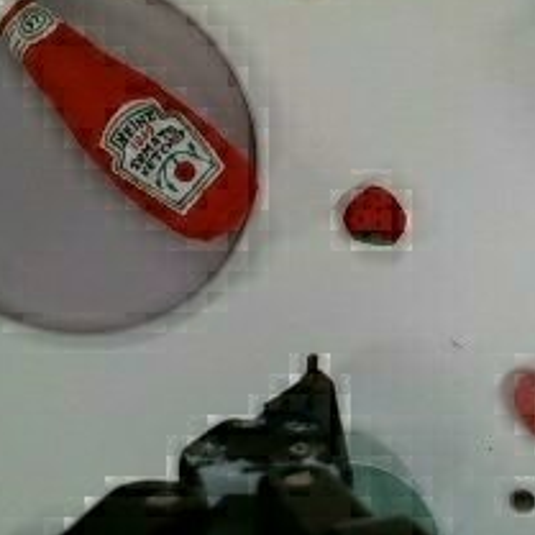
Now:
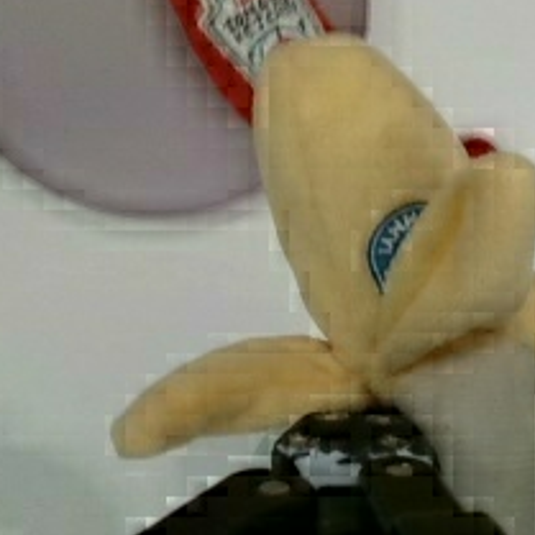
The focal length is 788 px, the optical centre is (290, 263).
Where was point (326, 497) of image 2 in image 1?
on the gripper
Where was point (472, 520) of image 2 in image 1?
on the gripper
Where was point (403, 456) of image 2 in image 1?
on the gripper
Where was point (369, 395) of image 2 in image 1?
moved
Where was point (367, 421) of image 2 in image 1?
on the gripper
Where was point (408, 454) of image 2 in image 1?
on the gripper
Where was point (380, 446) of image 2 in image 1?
on the gripper
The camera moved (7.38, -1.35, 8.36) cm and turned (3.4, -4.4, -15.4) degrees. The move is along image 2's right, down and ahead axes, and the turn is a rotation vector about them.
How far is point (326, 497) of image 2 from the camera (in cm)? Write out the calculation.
Match in image 1: it moves with the camera, so can't triangulate
Depth by eye ≈ 11.6 cm
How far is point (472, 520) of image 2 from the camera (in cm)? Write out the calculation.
Match in image 1: it moves with the camera, so can't triangulate
Depth by eye ≈ 9.0 cm
